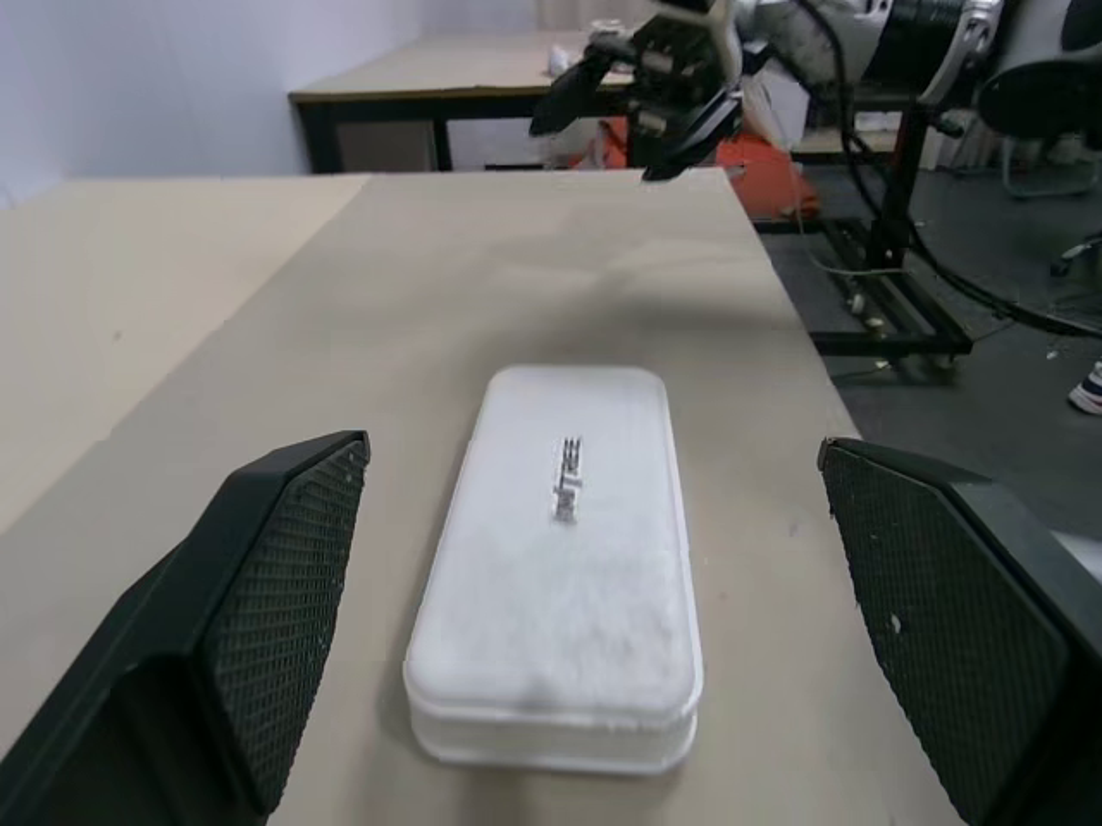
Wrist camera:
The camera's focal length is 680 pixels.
the case span across (m):
0.084
measured depth of the case (m):
0.224
